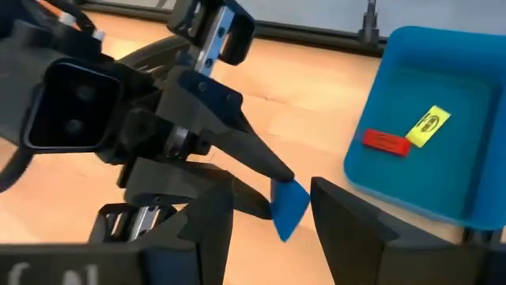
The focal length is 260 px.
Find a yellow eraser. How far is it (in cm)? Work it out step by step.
Location: (428, 126)
Endpoints: (411, 143), (443, 109)
Span in pixels = √((443 − 411)² + (143 − 109)²) = 47 px
True span ≈ 5.4 cm
Depth = focal length × true span / span in pixels = 260 × 5.4 / 47 = 29.9 cm
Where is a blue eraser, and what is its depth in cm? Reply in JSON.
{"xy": [288, 207], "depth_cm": 11.6}
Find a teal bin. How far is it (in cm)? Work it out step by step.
Location: (379, 178)
Endpoints: (422, 214), (441, 29)
Span in pixels = √((441 − 422)² + (214 − 29)²) = 186 px
True span ≈ 19.1 cm
Depth = focal length × true span / span in pixels = 260 × 19.1 / 186 = 26.7 cm
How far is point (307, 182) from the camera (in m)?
0.32
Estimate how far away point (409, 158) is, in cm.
29.4
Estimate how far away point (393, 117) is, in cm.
31.5
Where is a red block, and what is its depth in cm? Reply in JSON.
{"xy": [386, 142], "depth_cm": 30.2}
